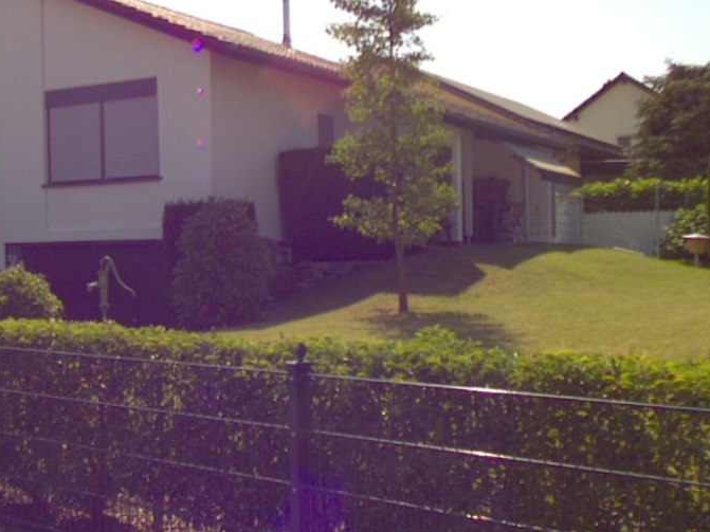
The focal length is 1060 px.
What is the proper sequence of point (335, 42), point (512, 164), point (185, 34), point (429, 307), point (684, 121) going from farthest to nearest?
1. point (684, 121)
2. point (512, 164)
3. point (185, 34)
4. point (429, 307)
5. point (335, 42)

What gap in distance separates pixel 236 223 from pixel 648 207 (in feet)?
60.1

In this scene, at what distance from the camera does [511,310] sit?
14.0 meters

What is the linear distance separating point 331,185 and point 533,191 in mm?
10412

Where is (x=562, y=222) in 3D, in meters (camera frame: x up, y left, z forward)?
(1.10, -5.24, 28.37)

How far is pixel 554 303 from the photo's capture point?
591 inches

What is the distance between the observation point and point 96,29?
17601 millimetres

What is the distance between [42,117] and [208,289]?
6.37 metres

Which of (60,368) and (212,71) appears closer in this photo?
(60,368)

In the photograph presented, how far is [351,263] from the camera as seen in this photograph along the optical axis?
1827cm

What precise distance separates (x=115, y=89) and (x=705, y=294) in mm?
9769

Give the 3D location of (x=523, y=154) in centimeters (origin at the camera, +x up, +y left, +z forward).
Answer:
(230, -350, 2329)

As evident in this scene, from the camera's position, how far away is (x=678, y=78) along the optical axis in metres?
35.0

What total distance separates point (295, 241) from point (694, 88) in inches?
759

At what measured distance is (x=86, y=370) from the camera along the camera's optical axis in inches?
192

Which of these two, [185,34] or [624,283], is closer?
[185,34]

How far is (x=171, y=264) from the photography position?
623 inches

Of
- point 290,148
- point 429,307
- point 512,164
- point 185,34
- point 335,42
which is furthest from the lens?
point 512,164

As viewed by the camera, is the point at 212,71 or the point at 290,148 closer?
the point at 212,71

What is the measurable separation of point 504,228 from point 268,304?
13.8 metres

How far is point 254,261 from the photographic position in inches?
549

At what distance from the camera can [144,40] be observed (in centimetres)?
1719

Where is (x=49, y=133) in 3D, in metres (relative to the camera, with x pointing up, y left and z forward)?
(2.28, 5.40, 18.08)
